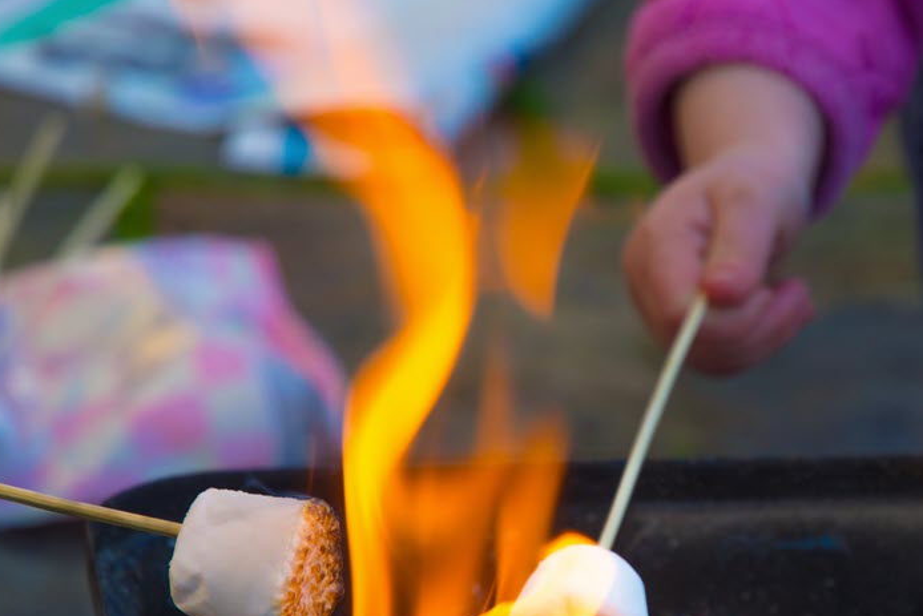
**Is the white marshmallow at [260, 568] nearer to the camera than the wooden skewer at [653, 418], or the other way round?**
The white marshmallow.

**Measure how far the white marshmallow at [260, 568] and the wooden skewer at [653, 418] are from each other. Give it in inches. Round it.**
~5in.

